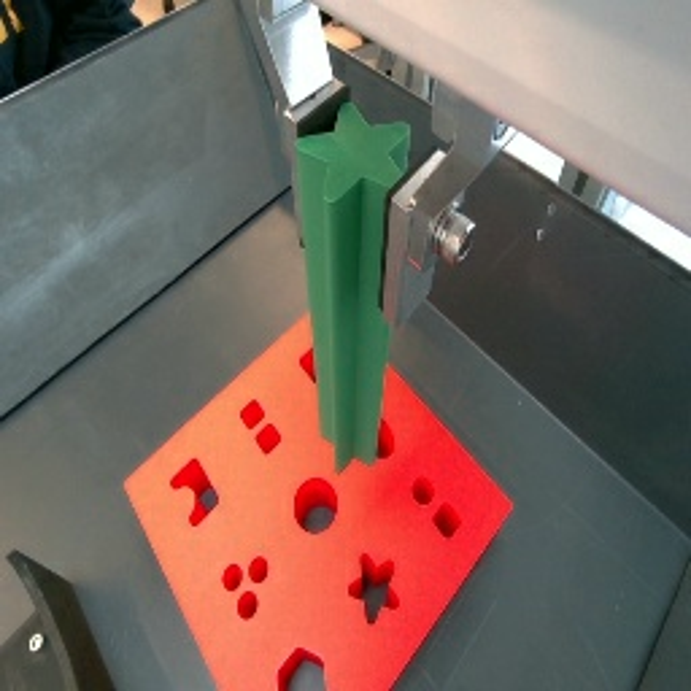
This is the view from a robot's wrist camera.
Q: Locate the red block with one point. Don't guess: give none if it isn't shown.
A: [271, 530]
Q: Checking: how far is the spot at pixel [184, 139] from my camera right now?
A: Looks like 51.6 cm.
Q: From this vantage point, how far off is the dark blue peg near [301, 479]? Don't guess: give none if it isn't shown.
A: none
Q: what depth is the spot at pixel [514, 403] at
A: Estimated at 43.0 cm.
